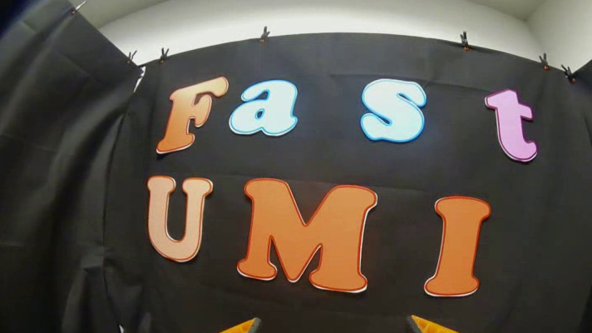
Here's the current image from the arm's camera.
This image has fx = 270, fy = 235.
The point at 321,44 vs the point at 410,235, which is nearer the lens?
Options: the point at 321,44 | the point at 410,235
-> the point at 410,235
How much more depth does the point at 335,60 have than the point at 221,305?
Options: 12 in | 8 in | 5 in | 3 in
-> 8 in
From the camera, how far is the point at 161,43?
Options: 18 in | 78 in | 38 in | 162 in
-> 78 in
